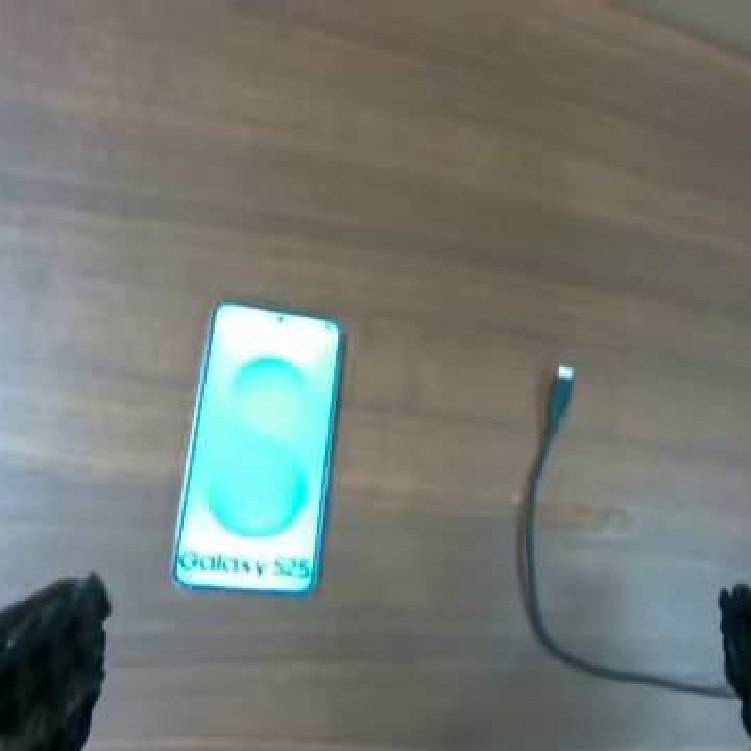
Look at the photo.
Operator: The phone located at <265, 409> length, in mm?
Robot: About 144 mm
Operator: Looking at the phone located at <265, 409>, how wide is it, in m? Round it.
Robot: About 0.07 m
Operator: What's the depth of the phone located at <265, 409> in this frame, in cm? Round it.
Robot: About 35 cm
